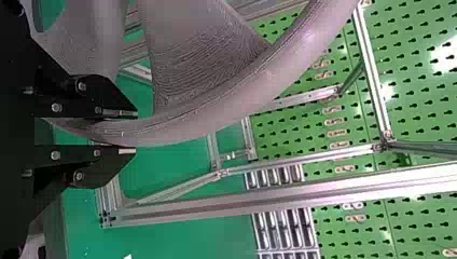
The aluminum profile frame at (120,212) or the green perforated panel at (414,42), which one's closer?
aluminum profile frame
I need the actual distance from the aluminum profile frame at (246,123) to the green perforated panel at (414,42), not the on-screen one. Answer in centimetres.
73.0
